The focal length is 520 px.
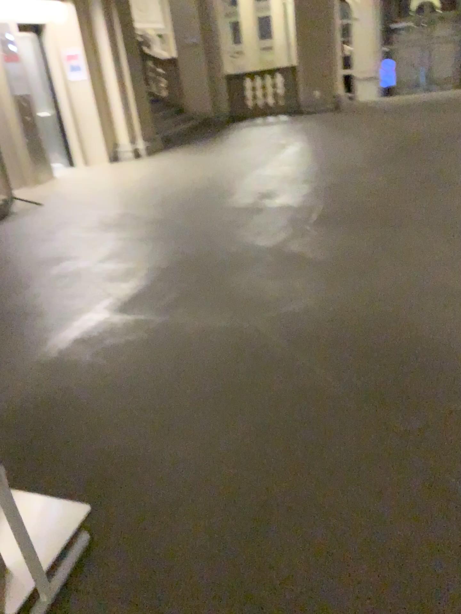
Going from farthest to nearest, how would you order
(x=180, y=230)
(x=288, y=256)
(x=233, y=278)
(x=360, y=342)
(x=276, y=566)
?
(x=180, y=230), (x=288, y=256), (x=233, y=278), (x=360, y=342), (x=276, y=566)

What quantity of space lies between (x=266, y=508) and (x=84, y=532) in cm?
58

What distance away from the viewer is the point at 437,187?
15.7 feet

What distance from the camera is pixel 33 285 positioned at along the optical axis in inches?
148

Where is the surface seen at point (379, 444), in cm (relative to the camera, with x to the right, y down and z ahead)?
(53, 50, 181)

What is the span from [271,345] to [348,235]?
165 centimetres

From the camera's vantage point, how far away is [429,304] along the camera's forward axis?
269cm

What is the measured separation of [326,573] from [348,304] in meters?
1.64

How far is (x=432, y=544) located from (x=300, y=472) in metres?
0.46

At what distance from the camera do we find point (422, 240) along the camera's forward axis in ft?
11.7

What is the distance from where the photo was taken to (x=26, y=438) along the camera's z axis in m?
2.10

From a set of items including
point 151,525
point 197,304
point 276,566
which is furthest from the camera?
point 197,304

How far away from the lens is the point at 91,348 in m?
2.75

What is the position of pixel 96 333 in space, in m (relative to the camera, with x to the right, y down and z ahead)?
(-0.75, 0.19, 2.90)

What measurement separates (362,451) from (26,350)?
6.25 ft

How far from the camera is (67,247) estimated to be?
4566mm

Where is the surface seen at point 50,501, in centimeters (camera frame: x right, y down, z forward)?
(-55, 61, 157)

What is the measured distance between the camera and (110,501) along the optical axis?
1.73m

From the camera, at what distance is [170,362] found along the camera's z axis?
8.22ft

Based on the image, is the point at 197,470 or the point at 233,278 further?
the point at 233,278

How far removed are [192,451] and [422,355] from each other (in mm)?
1103

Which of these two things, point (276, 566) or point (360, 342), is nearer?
point (276, 566)
